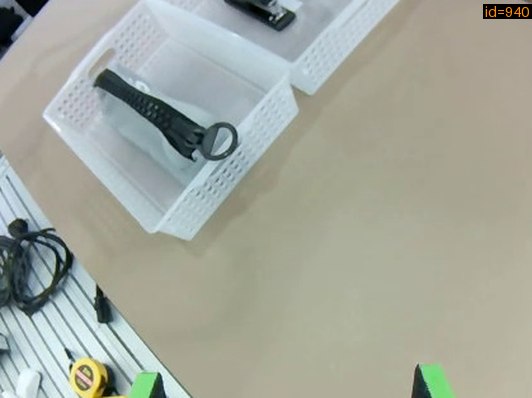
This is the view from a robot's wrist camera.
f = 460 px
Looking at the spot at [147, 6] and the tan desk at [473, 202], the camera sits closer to the tan desk at [473, 202].
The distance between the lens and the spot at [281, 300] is 44.6 cm.
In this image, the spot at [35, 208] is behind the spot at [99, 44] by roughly 23.7 cm.
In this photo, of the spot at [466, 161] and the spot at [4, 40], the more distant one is the spot at [4, 40].
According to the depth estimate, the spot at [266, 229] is 47.9 cm from the camera.
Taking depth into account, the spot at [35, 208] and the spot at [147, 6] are 45.9 cm apart.
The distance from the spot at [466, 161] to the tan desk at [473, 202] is 4.4 cm.
